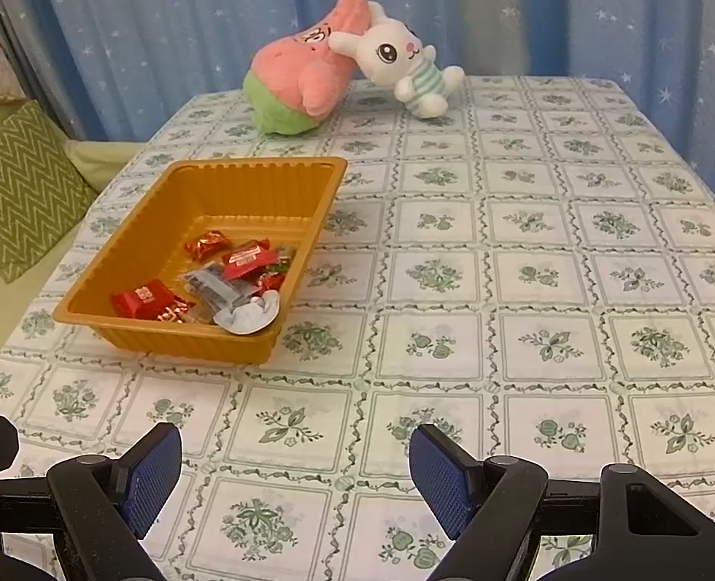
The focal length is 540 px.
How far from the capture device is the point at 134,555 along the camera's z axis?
0.06 m

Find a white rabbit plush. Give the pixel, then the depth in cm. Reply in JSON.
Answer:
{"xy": [407, 64], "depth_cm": 72.6}

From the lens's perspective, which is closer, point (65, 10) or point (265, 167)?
point (265, 167)

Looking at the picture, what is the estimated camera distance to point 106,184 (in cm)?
137.3

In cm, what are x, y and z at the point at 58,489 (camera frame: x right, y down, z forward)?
(-4.7, 3.2, 7.3)

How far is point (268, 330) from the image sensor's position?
1.290 ft

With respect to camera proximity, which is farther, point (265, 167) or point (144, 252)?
point (265, 167)

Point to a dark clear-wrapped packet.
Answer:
[217,285]

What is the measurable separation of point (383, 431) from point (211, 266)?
249mm

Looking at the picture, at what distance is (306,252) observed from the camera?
1.490ft

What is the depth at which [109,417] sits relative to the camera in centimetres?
41.8

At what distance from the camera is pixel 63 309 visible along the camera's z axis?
0.43 meters

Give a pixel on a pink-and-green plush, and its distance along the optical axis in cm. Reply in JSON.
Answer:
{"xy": [304, 87], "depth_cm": 69.4}

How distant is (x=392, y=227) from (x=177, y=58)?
0.94 m

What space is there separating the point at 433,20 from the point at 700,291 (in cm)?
74.9

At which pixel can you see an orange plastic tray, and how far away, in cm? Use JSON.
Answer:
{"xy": [150, 206], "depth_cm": 55.7}

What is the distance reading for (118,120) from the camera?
143.7 cm

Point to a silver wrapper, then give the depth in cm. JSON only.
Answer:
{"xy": [251, 313], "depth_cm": 38.0}

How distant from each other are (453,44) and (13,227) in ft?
3.65

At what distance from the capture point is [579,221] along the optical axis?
1.825ft

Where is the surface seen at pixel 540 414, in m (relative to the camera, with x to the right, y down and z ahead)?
(0.137, 0.090, 0.384)
